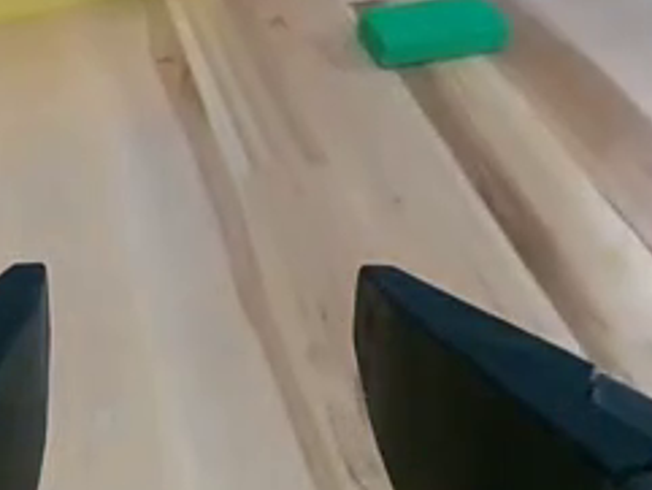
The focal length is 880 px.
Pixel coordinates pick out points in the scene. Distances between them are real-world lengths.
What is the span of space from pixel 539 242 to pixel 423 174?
0.160 ft

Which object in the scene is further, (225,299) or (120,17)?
(120,17)

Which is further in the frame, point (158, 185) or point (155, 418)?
point (158, 185)

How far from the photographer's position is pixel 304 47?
404 mm

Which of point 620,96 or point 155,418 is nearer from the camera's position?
point 155,418

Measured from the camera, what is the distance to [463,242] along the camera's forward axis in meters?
0.323

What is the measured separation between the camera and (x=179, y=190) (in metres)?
0.328

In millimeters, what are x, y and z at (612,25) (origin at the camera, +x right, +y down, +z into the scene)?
(131, -103, 436)

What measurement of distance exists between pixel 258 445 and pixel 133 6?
24.7cm

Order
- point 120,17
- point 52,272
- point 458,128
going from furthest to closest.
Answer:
point 120,17 > point 458,128 > point 52,272

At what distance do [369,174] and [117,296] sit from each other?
0.363 ft

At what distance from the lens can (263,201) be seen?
1.074 ft

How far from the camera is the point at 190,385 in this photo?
267 mm

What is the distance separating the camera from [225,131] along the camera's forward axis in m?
0.355

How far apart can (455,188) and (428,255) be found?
0.039m

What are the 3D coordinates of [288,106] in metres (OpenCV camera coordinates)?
(-0.016, -0.058, 0.371)

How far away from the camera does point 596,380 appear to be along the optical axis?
84 millimetres

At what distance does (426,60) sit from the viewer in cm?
40.0

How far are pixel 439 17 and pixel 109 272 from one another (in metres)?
0.198

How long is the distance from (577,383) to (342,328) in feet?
0.687

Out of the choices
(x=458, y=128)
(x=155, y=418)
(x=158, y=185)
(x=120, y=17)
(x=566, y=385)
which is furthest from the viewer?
(x=120, y=17)

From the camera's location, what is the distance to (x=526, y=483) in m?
0.077

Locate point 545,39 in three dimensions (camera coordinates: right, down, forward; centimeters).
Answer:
(9.8, -9.5, 42.2)
